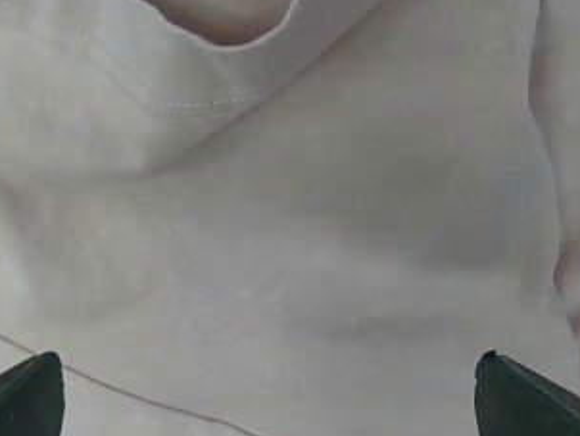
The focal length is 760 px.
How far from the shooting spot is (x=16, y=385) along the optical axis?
0.121 metres

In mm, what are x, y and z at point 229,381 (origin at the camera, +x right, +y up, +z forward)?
(-19, -51, 233)

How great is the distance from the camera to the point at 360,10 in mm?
184

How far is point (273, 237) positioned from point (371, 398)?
0.058 metres

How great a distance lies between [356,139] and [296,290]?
0.048 metres

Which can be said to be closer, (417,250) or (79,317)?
(417,250)

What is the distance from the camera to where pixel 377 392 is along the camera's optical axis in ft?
0.733

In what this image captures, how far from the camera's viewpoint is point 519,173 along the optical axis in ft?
0.628

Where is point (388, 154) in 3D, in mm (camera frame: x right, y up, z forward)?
(25, 16, 196)

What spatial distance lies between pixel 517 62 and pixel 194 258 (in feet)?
0.331

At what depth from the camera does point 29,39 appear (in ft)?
0.664

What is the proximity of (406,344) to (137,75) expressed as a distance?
10.5cm

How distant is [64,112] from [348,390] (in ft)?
0.376

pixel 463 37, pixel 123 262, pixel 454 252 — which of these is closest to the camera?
pixel 463 37

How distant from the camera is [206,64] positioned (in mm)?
197

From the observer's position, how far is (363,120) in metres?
0.194

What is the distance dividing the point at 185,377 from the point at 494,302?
0.098m

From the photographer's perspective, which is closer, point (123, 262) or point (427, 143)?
point (427, 143)

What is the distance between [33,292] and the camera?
234 millimetres

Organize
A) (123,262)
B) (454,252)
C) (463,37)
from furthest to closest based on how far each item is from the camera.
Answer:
(123,262) > (454,252) > (463,37)

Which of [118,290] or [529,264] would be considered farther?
[118,290]

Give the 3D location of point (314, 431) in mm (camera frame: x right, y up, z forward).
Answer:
(8, -67, 234)

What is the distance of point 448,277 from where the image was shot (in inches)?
8.08
